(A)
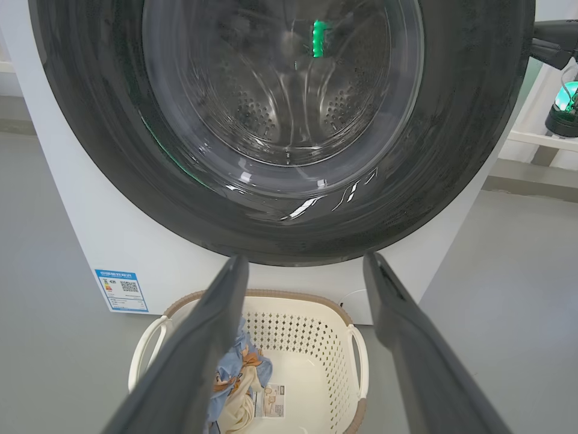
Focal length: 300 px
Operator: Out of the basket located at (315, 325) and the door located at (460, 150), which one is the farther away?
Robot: The basket.
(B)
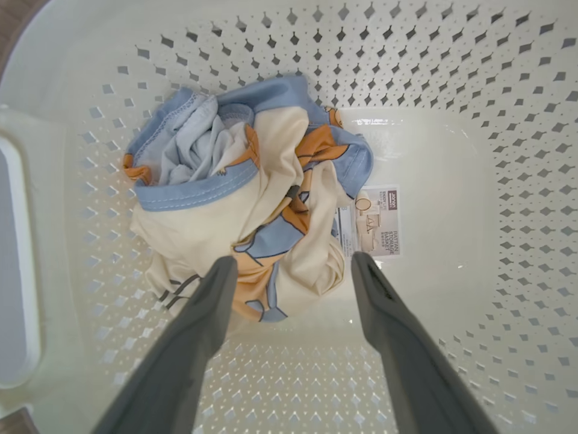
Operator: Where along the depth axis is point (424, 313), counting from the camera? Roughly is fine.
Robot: 21 cm.
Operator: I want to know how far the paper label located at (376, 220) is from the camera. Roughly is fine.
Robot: 22 cm.
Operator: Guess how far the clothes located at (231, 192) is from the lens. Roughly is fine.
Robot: 15 cm.
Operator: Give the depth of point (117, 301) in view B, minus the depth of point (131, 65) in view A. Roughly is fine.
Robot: -14 cm.
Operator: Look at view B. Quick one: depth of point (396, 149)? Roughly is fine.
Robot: 22 cm.
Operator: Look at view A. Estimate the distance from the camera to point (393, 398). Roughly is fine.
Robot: 48 cm.
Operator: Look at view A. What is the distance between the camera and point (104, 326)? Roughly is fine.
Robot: 54 cm.
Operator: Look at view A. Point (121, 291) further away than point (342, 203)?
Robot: Yes.
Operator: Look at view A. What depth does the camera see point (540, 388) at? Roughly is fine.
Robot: 50 cm.
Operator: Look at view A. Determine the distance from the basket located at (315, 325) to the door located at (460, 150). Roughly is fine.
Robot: 34 cm.
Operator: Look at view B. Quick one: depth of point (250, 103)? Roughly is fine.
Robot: 18 cm.
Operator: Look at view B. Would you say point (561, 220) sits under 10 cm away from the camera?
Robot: No.
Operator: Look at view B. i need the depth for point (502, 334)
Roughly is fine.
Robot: 18 cm.
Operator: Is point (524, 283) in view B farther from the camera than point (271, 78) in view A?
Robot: No.
